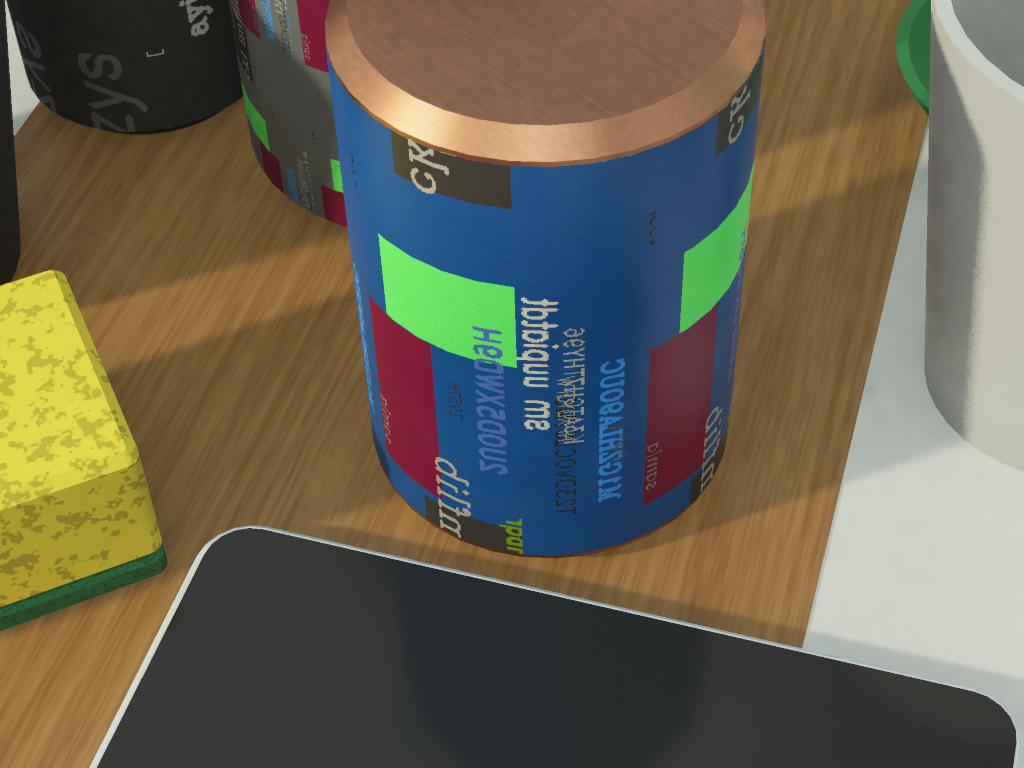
The can seen at x=547, y=254 has a depth from the camera of 12.1 inches.
The estimated depth of the spot at x=269, y=201 from the camera is 17.6 inches.
The estimated distance from the spot at x=139, y=86 to the can seen at x=547, y=254 is 6.8 inches.
Of the spot at x=628, y=202 and the spot at x=50, y=259, nearest the camera position is the spot at x=628, y=202.
The spot at x=923, y=290 sits 16.6 inches from the camera.
From the camera's viewpoint, the closer of the spot at x=139, y=86 and the spot at x=562, y=251 is the spot at x=562, y=251.
The spot at x=269, y=201 and the spot at x=705, y=712 are 6.8 inches apart.
